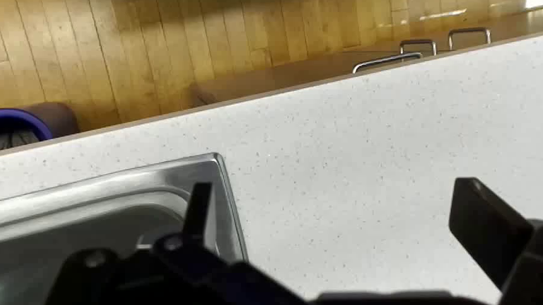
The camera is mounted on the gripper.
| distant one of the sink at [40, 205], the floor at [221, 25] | The floor |
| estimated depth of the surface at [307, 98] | 45 cm |
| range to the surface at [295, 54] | 135 cm |
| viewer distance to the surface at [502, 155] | 53 cm |
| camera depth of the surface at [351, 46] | 139 cm |
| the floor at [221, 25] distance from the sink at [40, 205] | 97 cm |
